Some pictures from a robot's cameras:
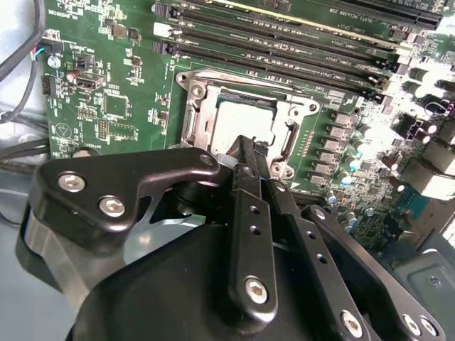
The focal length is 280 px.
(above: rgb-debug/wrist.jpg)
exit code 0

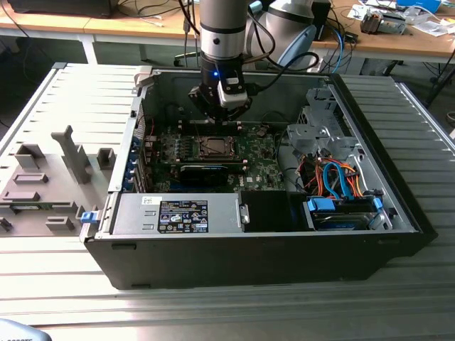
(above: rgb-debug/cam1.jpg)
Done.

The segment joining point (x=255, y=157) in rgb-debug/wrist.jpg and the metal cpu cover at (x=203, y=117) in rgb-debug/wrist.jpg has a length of 2.7 inches.
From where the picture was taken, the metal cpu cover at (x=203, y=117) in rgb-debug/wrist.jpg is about 7.9 inches away.
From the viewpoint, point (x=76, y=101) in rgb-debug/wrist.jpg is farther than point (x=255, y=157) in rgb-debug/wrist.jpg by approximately 2.2 inches.
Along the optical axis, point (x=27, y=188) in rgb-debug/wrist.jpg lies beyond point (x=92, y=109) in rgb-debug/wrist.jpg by 1.4 inches.
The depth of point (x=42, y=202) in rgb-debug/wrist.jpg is 2.7 inches.
